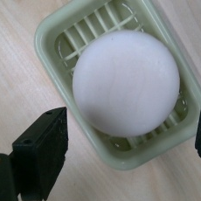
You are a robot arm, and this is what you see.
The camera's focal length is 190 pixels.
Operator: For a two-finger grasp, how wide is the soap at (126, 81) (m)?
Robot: Approx. 0.063 m.
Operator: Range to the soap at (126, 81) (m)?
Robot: Approx. 0.108 m.
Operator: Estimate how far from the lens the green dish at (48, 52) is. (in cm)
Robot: Approx. 13.1 cm.
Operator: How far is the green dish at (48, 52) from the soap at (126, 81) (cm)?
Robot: Approx. 6.2 cm.
